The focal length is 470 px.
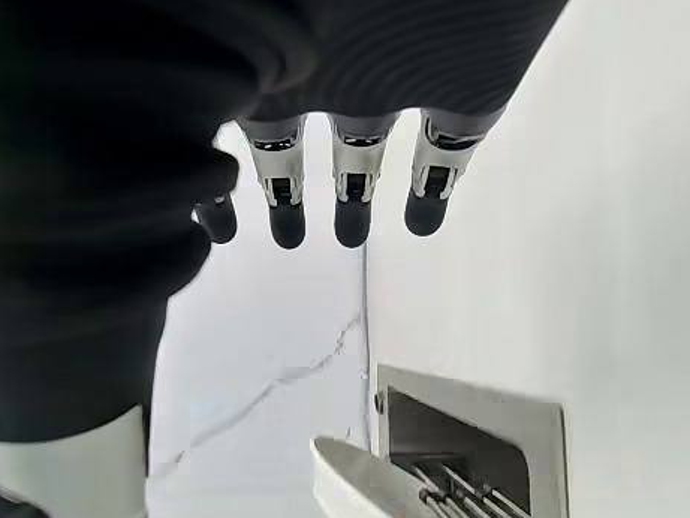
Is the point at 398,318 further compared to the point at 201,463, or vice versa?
the point at 201,463

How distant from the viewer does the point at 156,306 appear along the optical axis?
59mm

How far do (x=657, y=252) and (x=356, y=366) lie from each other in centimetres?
52.1

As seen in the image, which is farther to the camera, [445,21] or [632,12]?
[632,12]

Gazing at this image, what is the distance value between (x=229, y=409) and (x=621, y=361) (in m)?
0.546

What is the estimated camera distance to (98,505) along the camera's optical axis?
6.6cm

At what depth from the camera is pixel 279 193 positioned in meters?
0.171

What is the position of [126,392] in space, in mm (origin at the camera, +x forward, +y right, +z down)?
(61, -30, 18)

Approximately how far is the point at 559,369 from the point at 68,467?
193mm

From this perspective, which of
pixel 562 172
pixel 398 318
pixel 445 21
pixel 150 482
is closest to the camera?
pixel 445 21

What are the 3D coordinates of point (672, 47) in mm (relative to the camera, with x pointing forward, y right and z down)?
(150, 95, -61)

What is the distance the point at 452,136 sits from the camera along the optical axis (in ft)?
0.417

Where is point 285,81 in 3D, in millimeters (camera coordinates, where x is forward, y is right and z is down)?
(75, -9, -27)

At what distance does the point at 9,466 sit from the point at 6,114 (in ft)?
0.147

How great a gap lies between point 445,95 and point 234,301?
0.580m

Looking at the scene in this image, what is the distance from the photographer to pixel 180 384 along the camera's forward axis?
0.613 metres

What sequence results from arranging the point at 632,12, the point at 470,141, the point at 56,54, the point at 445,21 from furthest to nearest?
the point at 632,12 → the point at 470,141 → the point at 445,21 → the point at 56,54

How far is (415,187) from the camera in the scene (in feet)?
0.552

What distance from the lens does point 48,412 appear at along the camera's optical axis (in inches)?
2.14

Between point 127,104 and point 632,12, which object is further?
point 632,12

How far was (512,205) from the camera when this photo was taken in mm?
254

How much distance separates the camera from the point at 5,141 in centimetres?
4.2
